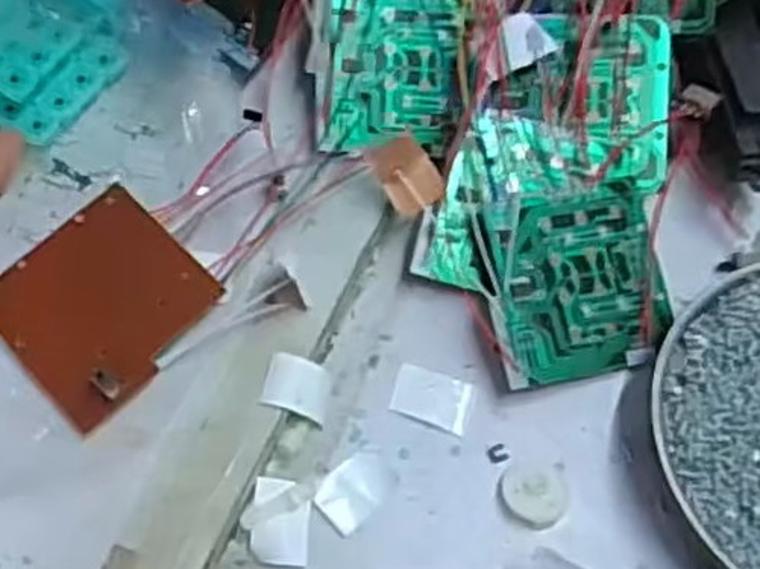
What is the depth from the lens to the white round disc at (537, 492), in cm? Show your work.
Edge pixels: (498, 495), (569, 495)
Real size parallel to the image plane ≈ 2.5 cm
Size in the image = 569 − 498 = 71 px
Focal length ≈ 970 px
Depth = focal length × real size ÷ size in the image = 970 × 2.5 ÷ 71 = 34.2 cm
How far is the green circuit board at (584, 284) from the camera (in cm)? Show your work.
Edge pixels: (554, 195), (592, 378)
Real size parallel to the image plane ≈ 7.1 cm
Size in the image = √((592 − 554)² + (378 − 195)²) = 187 px
Depth = focal length × real size ÷ size in the image = 970 × 7.1 ÷ 187 = 36.8 cm
